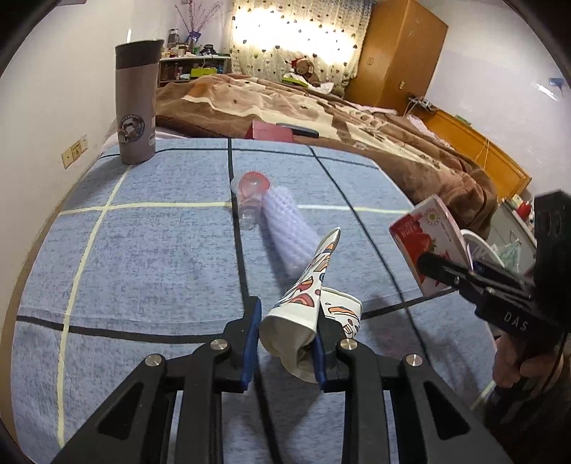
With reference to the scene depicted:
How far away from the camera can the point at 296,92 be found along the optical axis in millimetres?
1225

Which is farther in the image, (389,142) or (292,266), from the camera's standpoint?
(389,142)

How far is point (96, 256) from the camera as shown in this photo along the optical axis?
0.523 ft

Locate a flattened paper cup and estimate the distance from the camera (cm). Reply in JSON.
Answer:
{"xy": [303, 296], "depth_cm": 9.8}

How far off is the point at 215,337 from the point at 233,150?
12.18 inches

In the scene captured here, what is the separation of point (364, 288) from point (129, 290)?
220 mm

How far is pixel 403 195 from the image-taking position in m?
0.377

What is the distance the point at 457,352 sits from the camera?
0.560ft

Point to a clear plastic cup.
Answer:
(249, 193)

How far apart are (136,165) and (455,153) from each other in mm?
1533

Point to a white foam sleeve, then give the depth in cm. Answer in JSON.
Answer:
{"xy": [285, 228], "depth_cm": 20.1}

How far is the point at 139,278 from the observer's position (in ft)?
0.528

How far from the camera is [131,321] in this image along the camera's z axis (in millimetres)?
135

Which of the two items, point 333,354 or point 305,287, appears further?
point 305,287

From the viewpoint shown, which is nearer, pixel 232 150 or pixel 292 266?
pixel 292 266

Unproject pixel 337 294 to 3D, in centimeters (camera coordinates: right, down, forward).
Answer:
(3.8, 3.3, 14.6)

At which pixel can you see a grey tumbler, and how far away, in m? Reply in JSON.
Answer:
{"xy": [137, 104], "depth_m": 0.210}

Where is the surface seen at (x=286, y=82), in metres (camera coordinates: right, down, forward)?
(0.045, -1.785, 1.916)

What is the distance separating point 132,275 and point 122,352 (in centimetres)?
7.0

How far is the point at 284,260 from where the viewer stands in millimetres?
190

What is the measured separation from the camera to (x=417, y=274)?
16.1 centimetres

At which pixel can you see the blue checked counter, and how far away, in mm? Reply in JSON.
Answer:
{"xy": [142, 250], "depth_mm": 180}
